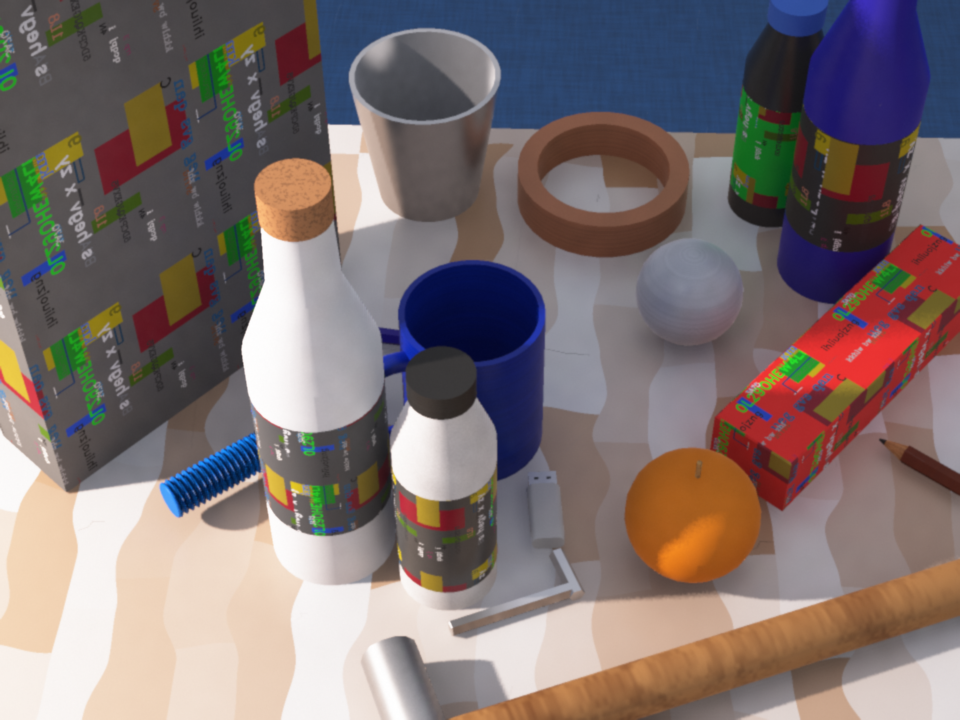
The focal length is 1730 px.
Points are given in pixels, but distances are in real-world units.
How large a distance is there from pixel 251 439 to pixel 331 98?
4.283ft

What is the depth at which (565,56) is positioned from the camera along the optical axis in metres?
2.158

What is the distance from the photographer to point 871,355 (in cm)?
87.3

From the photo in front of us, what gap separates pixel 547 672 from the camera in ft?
2.607

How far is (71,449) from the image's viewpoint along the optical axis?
85.1 centimetres

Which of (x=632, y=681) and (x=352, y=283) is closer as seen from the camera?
(x=632, y=681)

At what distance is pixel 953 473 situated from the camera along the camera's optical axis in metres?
0.858

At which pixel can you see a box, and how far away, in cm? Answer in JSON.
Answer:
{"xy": [844, 369], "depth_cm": 86.7}

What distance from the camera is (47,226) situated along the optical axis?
757mm

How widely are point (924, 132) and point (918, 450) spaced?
1267mm

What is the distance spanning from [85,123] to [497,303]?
228 mm

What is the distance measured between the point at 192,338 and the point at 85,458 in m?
0.080

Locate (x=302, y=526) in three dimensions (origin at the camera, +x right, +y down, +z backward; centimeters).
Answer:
(-8.2, 7.7, -79.5)

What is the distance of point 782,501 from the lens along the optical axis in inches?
33.43

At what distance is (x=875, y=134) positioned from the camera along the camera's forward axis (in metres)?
0.859

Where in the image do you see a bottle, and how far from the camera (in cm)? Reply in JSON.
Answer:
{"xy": [317, 389], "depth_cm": 72.4}

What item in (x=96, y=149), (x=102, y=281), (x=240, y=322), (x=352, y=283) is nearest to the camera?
(x=96, y=149)

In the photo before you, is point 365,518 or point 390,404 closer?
point 365,518

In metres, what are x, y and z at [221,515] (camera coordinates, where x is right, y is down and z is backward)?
(-0.128, 0.077, -0.856)
